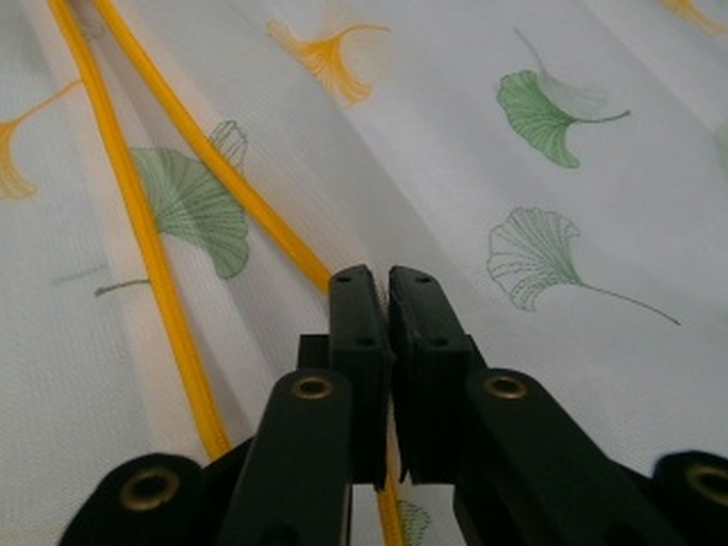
Which sits further from the lens, the spot at pixel (688, 98) or the spot at pixel (39, 119)? Tell me briefly.
Farther: the spot at pixel (688, 98)
how far between the spot at pixel (485, 126) and the spot at pixel (39, 119)
A rough figure will do. Answer in a sentence.
I'd say 6 inches.
Compute the depth of the spot at pixel (485, 126) in camera coordinates. A rough figure will do. Tell me briefly.
Around 8 inches.
What's the range from the camera to the spot at pixel (481, 230)? A rough figure will do. Answer in a sentence.
I'd say 7 inches.
Compared with the spot at pixel (462, 114), is the spot at pixel (410, 212) farther from the camera? Yes or no?
No.
Kindly provide the distance between the spot at pixel (164, 23) and the spot at pixel (410, 212). A rough figure will do. Tell me briefly.
About 5 inches.
Distance of the spot at pixel (164, 23) from the lens? A rough figure will do. Answer in a sentence.
Its depth is about 7 inches.
